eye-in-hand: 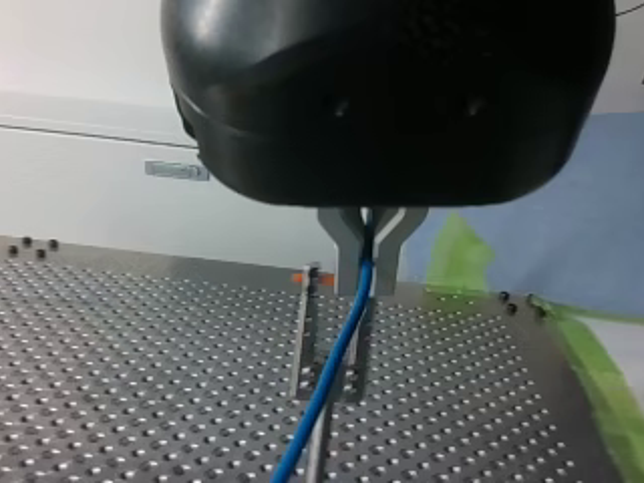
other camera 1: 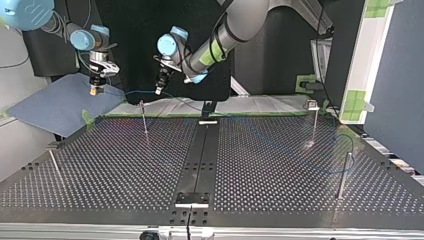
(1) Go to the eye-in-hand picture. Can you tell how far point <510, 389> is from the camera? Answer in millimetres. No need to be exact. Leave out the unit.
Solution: 492
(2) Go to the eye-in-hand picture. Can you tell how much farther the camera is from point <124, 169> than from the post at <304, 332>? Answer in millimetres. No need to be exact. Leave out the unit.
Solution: 868
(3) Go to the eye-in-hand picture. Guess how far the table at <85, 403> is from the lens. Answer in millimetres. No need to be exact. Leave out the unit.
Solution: 417
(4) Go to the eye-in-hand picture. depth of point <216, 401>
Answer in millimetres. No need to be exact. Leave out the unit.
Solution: 434
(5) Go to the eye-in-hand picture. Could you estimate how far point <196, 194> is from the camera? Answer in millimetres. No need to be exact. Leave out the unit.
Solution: 1130
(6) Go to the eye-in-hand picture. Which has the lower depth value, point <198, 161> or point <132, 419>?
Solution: point <132, 419>
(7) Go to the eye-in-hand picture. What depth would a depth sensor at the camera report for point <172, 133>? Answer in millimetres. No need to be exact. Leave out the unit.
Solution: 1120
